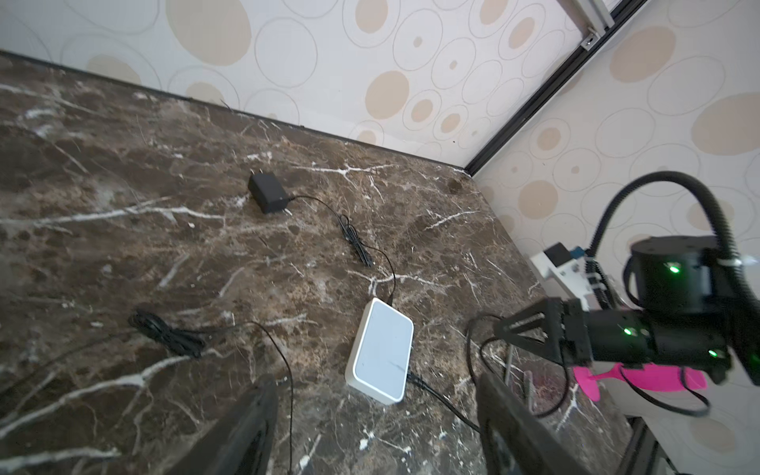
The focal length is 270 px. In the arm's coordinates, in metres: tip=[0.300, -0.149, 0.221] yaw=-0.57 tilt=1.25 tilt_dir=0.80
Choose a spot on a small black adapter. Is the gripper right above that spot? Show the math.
Small black adapter: at (265, 187)
Going straight down, the gripper lands at: (245, 452)
Offset right in the image ≈ -0.060 m (measured parallel to the ground, though from here the point appears right of the landing spot)
Offset up in the image ≈ 0.268 m
Image right, in the arm's axes = (cos(yaw), sin(yaw)) = (cos(-0.57), sin(-0.57)) = (0.842, -0.540)
Image up, in the arm's axes = (-sin(yaw), cos(yaw)) = (0.540, 0.842)
Move = offset right * image right + offset up * image up = -0.060 * (0.842, -0.540) + 0.268 * (0.540, 0.842) = (0.094, 0.258) m
Target = tip + move = (0.300, -0.149) + (0.094, 0.258) = (0.394, 0.109) m
Distance to move = sqrt(0.094^2 + 0.258^2) = 0.275 m
Lined up (within 0.02 m)? 0.275 >= 0.02, so no
